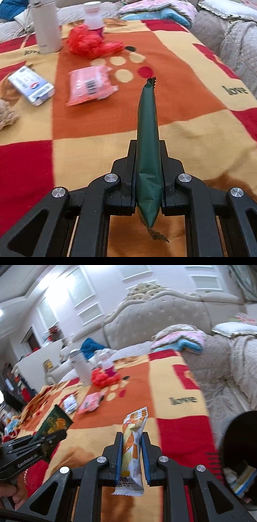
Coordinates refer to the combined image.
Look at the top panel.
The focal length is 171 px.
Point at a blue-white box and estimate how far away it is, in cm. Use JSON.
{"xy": [31, 84], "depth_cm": 24.2}
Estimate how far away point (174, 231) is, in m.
0.13
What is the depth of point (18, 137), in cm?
18.9
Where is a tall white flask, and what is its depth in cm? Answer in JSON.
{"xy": [45, 19], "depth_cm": 30.2}
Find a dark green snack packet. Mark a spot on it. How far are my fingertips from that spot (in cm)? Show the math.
Where the fingertips would meet: pixel (146, 149), depth ≈ 13.1 cm
Dark green snack packet: pixel (147, 134), depth ≈ 9.5 cm
Forward = object depth − fingertip depth = 9.5 − 13.1 = -3.6 cm
Right of the fingertips ≈ 0.1 cm
Down from the fingertips ≈ -1.8 cm
Straight-line distance = √(forward² + right² + down²) = √((-3.6)² + 0.1² + (-1.8)²) = 4.0 cm
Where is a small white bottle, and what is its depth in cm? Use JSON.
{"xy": [94, 16], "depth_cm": 34.9}
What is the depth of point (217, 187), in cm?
16.0
